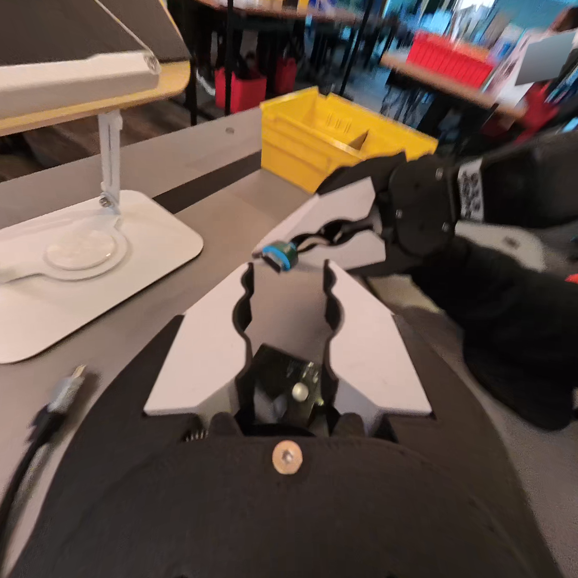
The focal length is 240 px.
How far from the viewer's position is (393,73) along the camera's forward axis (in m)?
1.37

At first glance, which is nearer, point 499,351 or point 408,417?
point 408,417

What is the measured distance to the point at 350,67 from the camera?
2.84 m

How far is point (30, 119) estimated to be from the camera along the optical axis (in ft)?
0.51

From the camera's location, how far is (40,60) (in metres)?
0.15

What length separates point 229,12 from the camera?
105.7cm

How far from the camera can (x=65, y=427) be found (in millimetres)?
190

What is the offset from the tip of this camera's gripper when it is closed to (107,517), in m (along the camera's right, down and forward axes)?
(-0.031, 0.055, -0.110)

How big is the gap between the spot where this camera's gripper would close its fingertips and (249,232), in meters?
0.23

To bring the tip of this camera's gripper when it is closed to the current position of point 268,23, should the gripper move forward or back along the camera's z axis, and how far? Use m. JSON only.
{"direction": "forward", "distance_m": 1.752}

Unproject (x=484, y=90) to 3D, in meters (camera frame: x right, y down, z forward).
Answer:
(1.095, -1.114, 1.358)

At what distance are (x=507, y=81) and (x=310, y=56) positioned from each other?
11.488ft

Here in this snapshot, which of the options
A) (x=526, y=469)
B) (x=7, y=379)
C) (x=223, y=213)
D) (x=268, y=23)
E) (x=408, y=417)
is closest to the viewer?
(x=408, y=417)

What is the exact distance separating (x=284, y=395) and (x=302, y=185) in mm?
381

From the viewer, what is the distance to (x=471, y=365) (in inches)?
11.56

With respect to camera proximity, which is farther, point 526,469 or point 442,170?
point 526,469

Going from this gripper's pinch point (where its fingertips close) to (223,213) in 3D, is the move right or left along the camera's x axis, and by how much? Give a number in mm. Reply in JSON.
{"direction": "left", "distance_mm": 102}

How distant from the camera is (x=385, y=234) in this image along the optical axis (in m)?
0.19

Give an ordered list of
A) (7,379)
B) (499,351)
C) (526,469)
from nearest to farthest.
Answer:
(7,379), (526,469), (499,351)

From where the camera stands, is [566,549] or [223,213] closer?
[566,549]

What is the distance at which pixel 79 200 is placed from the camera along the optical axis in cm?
32.8

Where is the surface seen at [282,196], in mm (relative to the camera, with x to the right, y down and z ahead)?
(-11, -166, 435)

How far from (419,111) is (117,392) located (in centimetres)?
473.4

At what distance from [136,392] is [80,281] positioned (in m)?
0.27

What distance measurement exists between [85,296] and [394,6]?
7.10m

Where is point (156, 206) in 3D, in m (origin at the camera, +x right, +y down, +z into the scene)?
(-0.190, -0.119, 0.348)

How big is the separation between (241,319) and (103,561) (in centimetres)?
7.0
